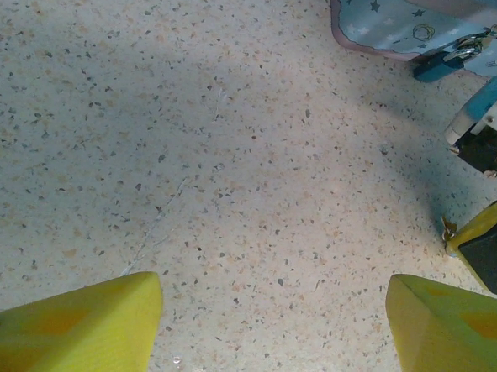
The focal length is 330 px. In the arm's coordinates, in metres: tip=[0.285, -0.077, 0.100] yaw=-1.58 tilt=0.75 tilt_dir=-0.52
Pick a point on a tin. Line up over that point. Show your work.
Tin: at (378, 12)
Going straight down, the gripper lands at: (205, 259)
Gap right in the image ≈ 0.088 m
Gap up in the image ≈ 0.142 m
Image right, in the arm's axes = (cos(yaw), sin(yaw)) = (cos(-1.58), sin(-1.58)) = (-0.009, -1.000)
Image up, in the arm's axes = (-sin(yaw), cos(yaw)) = (1.000, -0.009)
Move = gap right × image right + gap up × image up = 0.088 × (-0.009, -1.000) + 0.142 × (1.000, -0.009) = (0.141, -0.089) m
Goal = tip + move = (0.285, -0.077) + (0.141, -0.089) = (0.426, -0.166) m
Length of the move = √(0.141² + (-0.089)²) = 0.167 m
Lined up before the move (within 0.02 m)? 0.167 ≥ 0.02, so no
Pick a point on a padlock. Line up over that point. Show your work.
Padlock: at (436, 65)
Going straight down, the gripper lands at: (205, 259)
Gap right in the image ≈ 0.156 m
Gap up in the image ≈ 0.131 m
Image right, in the arm's axes = (cos(yaw), sin(yaw)) = (cos(-1.58), sin(-1.58)) = (-0.009, -1.000)
Image up, in the arm's axes = (-sin(yaw), cos(yaw)) = (1.000, -0.009)
Move = gap right × image right + gap up × image up = 0.156 × (-0.009, -1.000) + 0.131 × (1.000, -0.009) = (0.130, -0.157) m
Goal = tip + move = (0.285, -0.077) + (0.130, -0.157) = (0.415, -0.234) m
Length of the move = √(0.130² + (-0.157)²) = 0.204 m
Lined up before the move (within 0.02 m)? 0.204 ≥ 0.02, so no
